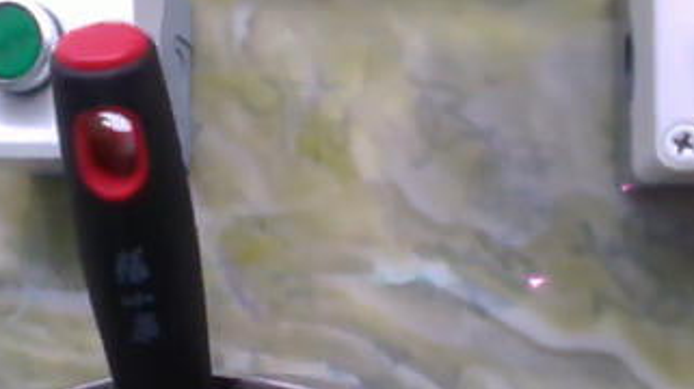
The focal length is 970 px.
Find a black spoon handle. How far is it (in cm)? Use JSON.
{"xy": [122, 150], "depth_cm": 18.4}
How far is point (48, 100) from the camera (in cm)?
31.8
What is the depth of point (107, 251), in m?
0.197
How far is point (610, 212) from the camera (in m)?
0.348
